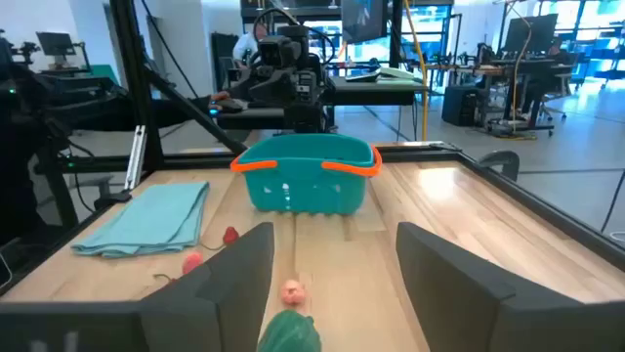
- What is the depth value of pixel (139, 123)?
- Approx. 695 mm
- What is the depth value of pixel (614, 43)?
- Approx. 4425 mm
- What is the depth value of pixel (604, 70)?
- Approx. 4579 mm
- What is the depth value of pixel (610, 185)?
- Approx. 2658 mm
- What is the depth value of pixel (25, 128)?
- Approx. 665 mm
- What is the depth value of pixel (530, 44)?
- Approx. 3953 mm
